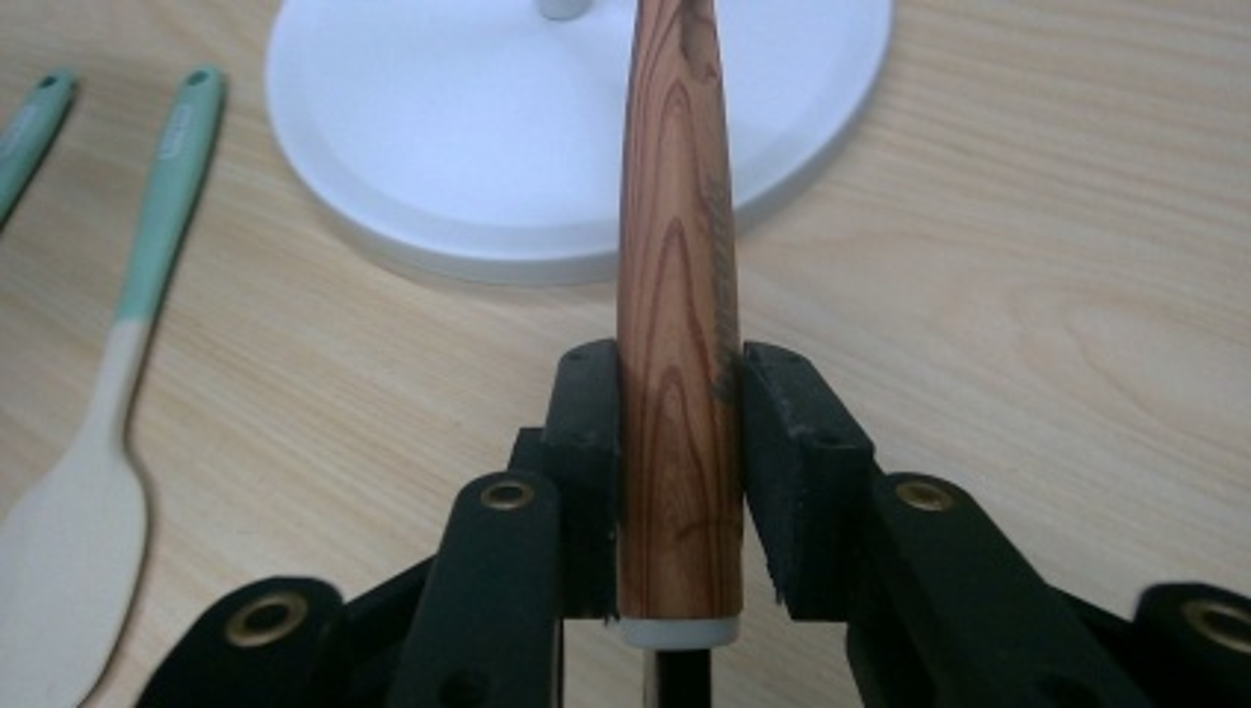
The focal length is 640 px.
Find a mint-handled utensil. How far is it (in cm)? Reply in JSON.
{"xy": [75, 523], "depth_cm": 16.6}
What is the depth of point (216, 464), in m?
0.170
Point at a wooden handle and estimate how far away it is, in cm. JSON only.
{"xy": [680, 544], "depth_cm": 8.2}
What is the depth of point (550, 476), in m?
0.072
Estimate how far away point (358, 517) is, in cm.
16.0
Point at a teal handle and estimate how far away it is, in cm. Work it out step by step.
Position in the image: (181, 163)
Edge pixels: (148, 188), (193, 202)
Size in the image = sqrt((193 - 148)**2 + (202 - 188)**2) = 47 px
Real size ~ 1.5 cm
Depth = focal length * real size / size in the image = 640 * 1.5 / 47 = 20.4 cm
